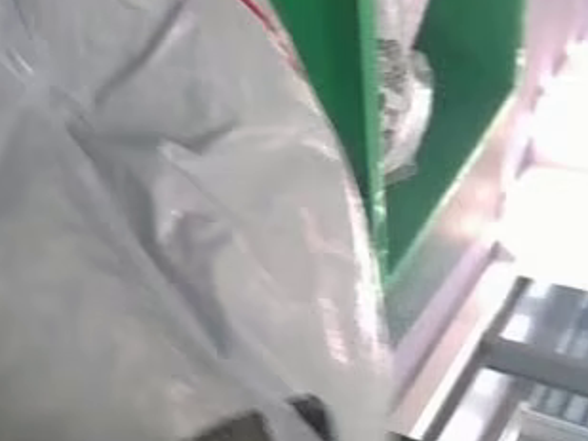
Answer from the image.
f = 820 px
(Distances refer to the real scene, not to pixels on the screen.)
**how far apart the spot at [499, 59] and the spot at [472, 124]**
~0.06 m

**How far off is the spot at [514, 31] from whoever took this picture?**
~0.73 m

**What's the z-distance of the spot at [472, 29] from the camera?**
~0.74 m

**Estimate the camera's range to the spot at [472, 124].**
~0.73 m

